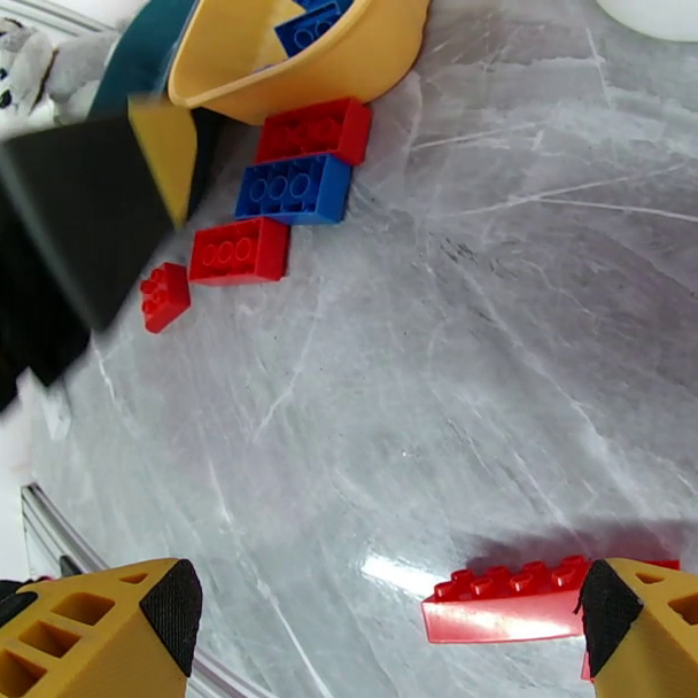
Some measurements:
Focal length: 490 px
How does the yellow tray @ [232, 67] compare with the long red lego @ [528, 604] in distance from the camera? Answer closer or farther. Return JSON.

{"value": "farther"}

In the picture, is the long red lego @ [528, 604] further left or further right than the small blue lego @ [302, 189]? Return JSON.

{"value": "right"}

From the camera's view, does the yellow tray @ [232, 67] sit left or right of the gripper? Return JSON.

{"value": "left"}

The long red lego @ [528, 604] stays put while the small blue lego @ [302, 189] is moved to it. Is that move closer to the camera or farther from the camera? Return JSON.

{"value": "closer"}

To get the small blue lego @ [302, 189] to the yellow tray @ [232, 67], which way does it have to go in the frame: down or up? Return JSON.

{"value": "up"}

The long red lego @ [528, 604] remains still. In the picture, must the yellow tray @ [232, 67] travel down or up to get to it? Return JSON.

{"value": "down"}

